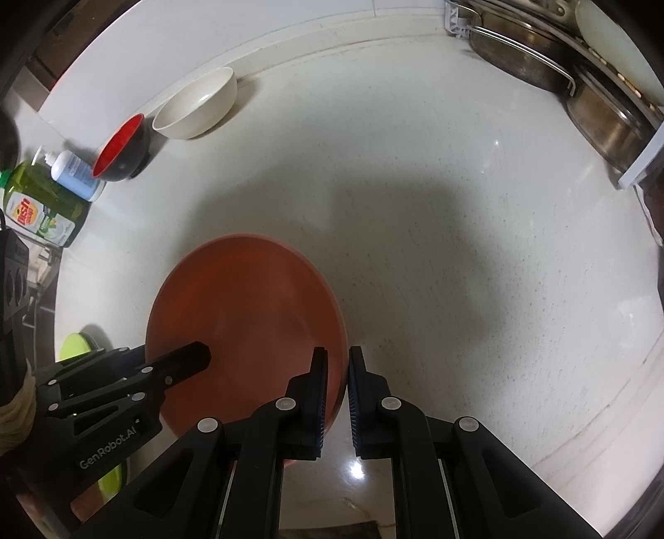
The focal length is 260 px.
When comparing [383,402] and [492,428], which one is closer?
[383,402]

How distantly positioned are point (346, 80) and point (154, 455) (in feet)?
1.49

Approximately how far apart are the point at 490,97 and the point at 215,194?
12.78 inches

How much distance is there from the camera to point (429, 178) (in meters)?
0.18

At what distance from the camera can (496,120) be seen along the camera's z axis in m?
0.18

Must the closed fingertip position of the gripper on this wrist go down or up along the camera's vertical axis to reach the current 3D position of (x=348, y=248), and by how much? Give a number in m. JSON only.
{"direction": "up", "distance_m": 0.061}

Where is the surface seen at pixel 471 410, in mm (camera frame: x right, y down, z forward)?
(85, 79, 129)

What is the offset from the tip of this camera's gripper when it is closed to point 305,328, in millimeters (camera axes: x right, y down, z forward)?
(-19, -11, 18)

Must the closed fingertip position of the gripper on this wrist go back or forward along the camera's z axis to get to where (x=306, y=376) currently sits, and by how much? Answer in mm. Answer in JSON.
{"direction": "back", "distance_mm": 35}

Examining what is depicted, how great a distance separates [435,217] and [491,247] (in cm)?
4.6

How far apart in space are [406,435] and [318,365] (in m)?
0.05

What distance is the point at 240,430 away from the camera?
2.66 inches

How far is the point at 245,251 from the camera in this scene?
13.8cm

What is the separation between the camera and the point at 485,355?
5.40 inches

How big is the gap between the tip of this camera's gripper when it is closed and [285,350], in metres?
0.04

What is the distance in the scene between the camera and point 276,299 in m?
0.15

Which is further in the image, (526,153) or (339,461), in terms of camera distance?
(526,153)

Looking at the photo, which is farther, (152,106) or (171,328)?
(152,106)

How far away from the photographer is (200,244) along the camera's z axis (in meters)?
0.20

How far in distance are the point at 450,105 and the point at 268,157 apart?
0.641ft

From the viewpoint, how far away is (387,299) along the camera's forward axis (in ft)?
0.52

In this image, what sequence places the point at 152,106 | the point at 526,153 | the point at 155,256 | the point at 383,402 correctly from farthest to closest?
1. the point at 152,106
2. the point at 155,256
3. the point at 526,153
4. the point at 383,402

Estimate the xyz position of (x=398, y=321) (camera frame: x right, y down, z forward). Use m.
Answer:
(0.039, 0.023, 0.154)

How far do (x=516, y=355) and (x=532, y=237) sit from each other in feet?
0.29

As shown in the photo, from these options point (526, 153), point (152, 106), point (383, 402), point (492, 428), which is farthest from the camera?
point (152, 106)

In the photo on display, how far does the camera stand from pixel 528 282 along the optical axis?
14.2 centimetres

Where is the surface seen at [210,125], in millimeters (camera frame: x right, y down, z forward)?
(-151, -192, 237)
